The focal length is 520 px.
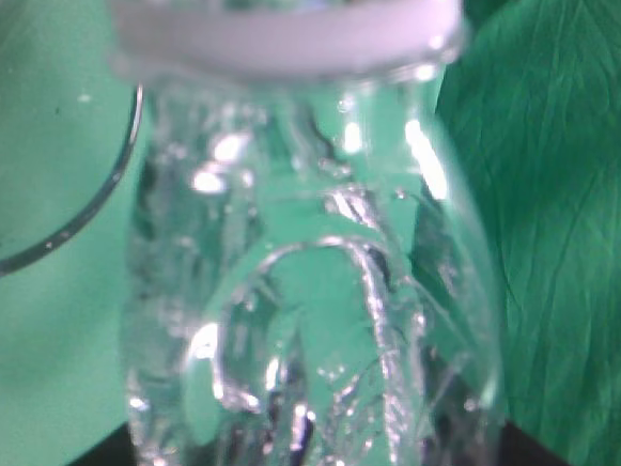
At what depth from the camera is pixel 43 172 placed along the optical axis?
0.553 ft

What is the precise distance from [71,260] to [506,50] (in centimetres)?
44.1

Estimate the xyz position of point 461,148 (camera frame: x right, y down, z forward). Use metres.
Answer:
(0.136, -0.077, 0.473)

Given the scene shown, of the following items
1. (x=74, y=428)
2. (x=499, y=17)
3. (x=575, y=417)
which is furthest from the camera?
(x=499, y=17)

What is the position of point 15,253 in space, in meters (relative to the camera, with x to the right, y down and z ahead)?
(-0.089, 0.006, 0.162)

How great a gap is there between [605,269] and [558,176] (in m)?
0.083

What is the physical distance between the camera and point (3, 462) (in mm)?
161

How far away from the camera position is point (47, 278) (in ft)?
0.560

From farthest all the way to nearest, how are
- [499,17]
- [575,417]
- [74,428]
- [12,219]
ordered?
[499,17], [575,417], [74,428], [12,219]

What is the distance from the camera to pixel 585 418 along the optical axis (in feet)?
1.213

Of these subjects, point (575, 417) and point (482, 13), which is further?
point (482, 13)

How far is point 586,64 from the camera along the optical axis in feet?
1.470

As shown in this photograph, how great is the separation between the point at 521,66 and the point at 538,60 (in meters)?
0.015

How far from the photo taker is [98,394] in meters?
0.188

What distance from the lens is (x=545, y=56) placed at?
466 millimetres

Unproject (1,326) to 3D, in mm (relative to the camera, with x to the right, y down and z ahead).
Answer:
(-91, 28, 159)

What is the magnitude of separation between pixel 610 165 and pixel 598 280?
0.094 meters

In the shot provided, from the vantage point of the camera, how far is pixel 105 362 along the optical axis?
0.190 meters

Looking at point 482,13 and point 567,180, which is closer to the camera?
point 567,180

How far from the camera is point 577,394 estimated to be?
0.376 metres

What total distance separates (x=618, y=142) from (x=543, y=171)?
58 millimetres

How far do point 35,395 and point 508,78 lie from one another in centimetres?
44.9
